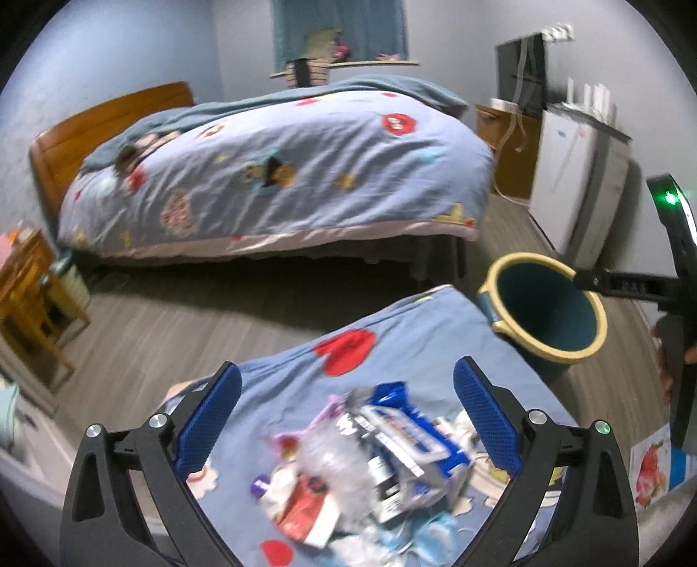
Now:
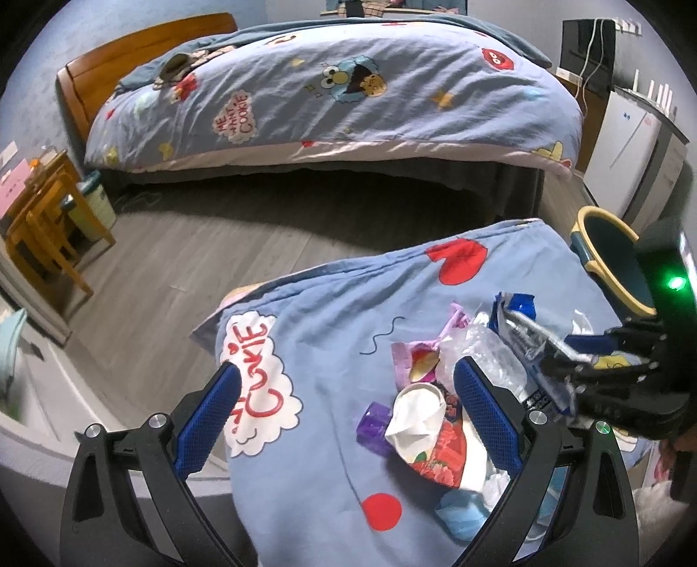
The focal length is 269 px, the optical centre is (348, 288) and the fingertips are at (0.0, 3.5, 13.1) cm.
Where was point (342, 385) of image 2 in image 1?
[244, 462]
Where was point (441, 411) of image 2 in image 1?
[290, 486]
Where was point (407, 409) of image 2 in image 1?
[275, 483]
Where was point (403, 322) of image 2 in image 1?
[292, 411]
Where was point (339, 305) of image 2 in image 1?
[242, 400]
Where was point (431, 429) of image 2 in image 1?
[281, 498]
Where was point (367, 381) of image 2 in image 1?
[264, 458]
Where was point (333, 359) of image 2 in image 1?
[238, 442]
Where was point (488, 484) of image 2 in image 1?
[338, 543]
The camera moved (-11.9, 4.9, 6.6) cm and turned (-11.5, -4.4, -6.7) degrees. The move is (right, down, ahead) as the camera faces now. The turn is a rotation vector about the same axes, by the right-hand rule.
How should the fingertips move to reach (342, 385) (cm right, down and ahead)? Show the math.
In image 1: (244, 462)
Lens distortion: too large to triangulate
Estimated depth ≈ 23.8 cm
Right of the camera ≈ -0.6 cm
Down from the camera ≈ 9.1 cm
Offset = (right, down, depth) - fingertips = (-0.6, 9.1, 23.8) - (0.0, 3.5, 13.1) = (-0.6, 5.6, 10.7) cm
Between the fingers? no
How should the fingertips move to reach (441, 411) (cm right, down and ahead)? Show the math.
In image 1: (290, 486)
Lens distortion: too large to triangulate
Estimated depth ≈ 16.3 cm
Right of the camera ≈ 6.4 cm
Down from the camera ≈ 8.5 cm
Offset = (right, down, depth) - fingertips = (6.4, 8.5, 16.3) - (0.0, 3.5, 13.1) = (6.4, 5.0, 3.2) cm
Between the fingers? no
